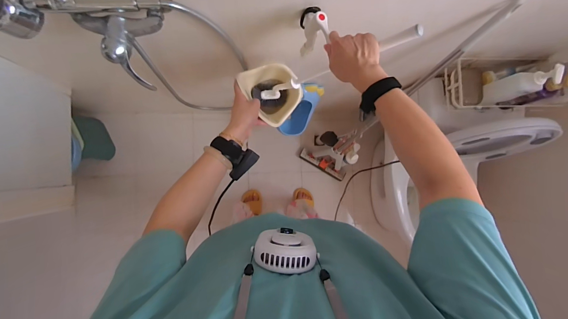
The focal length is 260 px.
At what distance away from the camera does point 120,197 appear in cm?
129.4

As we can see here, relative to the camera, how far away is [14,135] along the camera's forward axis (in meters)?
0.73

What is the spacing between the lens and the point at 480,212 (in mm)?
294

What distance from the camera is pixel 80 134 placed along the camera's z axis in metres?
1.10

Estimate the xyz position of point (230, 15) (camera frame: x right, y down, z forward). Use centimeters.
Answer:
(-11.6, -31.3, 57.5)

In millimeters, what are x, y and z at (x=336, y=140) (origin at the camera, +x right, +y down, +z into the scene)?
(245, -90, 1240)

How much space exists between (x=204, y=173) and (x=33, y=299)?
141.3 cm

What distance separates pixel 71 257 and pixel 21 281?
21.9cm

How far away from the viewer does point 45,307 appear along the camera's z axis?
4.005 ft

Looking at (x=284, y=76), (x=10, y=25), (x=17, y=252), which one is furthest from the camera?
(x=17, y=252)

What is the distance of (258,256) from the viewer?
0.34 meters

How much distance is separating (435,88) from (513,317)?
0.83 meters

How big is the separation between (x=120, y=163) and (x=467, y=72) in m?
1.47

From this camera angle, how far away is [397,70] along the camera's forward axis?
2.935ft

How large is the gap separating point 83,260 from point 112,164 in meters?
0.49

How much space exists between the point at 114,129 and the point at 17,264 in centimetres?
74.0

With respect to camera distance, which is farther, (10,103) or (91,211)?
(91,211)

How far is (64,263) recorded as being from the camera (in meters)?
1.25

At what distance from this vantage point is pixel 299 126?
44.72 inches

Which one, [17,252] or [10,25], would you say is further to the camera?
[17,252]

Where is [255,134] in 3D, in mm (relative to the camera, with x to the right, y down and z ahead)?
(-150, -129, 1385)

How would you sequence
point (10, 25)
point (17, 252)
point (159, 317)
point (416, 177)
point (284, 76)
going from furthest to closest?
point (17, 252)
point (284, 76)
point (10, 25)
point (416, 177)
point (159, 317)

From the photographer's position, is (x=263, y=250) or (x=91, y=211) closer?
(x=263, y=250)
